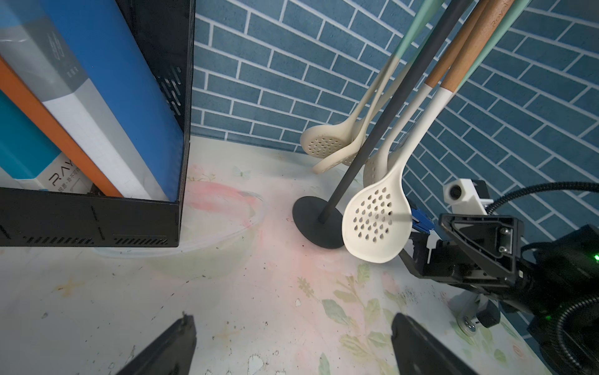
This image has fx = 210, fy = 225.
How far does point column 190, row 170 lie from the point of view of this shot? No need to be exact.
~42 cm

How far does point column 50, row 96 lie from the point of view of this shot? No need to be exact.
~17 cm

How far does point column 75, row 290 lie from the point of view of this shot? No need to be exact.
~24 cm

How far does point column 306, row 291 lie from the point of view of this shot? No need to be exact.
~35 cm

How far does point column 304, row 210 lie from the point of view of this shot? No need to be exact.
~47 cm

